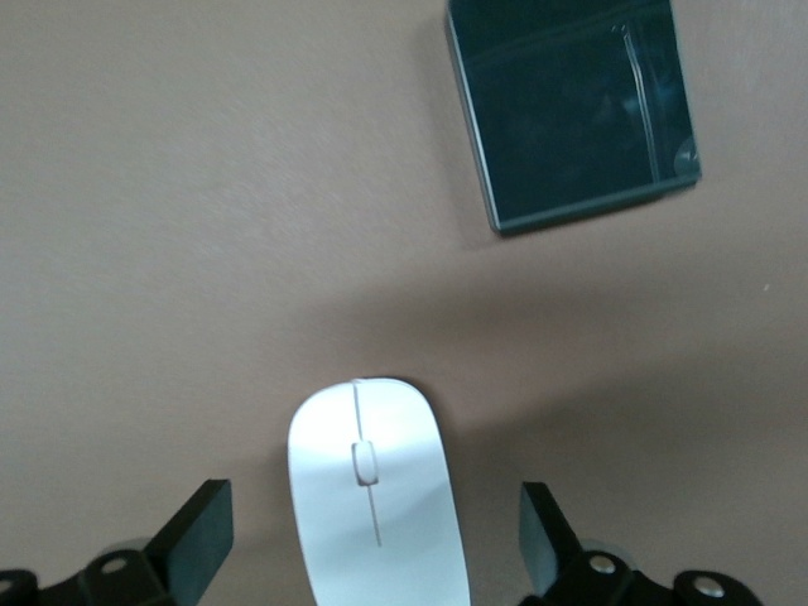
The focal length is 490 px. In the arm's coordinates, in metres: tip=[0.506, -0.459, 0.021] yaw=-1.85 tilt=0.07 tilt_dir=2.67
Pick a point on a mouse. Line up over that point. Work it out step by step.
Mouse: pixel (375, 490)
Going straight down, the gripper lands at: (380, 473)
Offset right in the picture ≈ -0.002 m
Offset up in the picture ≈ -0.006 m
Picture right, in the arm's axes = (cos(yaw), sin(yaw)) = (cos(-1.85), sin(-1.85)) = (-0.276, -0.961)
Picture up, in the arm's axes = (-sin(yaw), cos(yaw)) = (0.961, -0.276)
Move = offset right × picture right + offset up × picture up = -0.002 × (-0.276, -0.961) + (-0.006) × (0.961, -0.276) = (-0.005, 0.004) m
Goal = tip + move = (0.506, -0.459) + (-0.005, 0.004) = (0.501, -0.455) m
Distance to move = √((-0.005)² + 0.004²) = 0.006 m
Lined up already (within 0.02 m)? 0.006 < 0.02, so yes
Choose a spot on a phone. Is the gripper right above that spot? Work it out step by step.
Phone: pixel (570, 107)
Going straight down, the gripper lands at: (380, 473)
Offset right in the picture ≈ 0.068 m
Offset up in the picture ≈ 0.129 m
Picture right, in the arm's axes = (cos(yaw), sin(yaw)) = (cos(-1.85), sin(-1.85)) = (-0.276, -0.961)
Picture up, in the arm's axes = (-sin(yaw), cos(yaw)) = (0.961, -0.276)
Move = offset right × picture right + offset up × picture up = 0.068 × (-0.276, -0.961) + 0.129 × (0.961, -0.276) = (0.105, -0.101) m
Goal = tip + move = (0.506, -0.459) + (0.105, -0.101) = (0.611, -0.560) m
Distance to move = √(0.105² + (-0.101)²) = 0.146 m
Lined up (within 0.02 m)? 0.146 ≥ 0.02, so no
